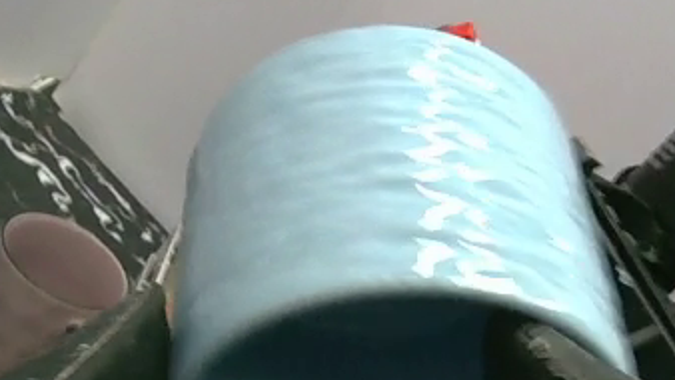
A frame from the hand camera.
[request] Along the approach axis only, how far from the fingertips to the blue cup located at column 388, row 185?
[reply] 1.1 centimetres.
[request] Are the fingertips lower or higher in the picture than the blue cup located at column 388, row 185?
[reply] Lower.
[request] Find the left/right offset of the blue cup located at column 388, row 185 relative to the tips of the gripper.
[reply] 1.2 centimetres right.
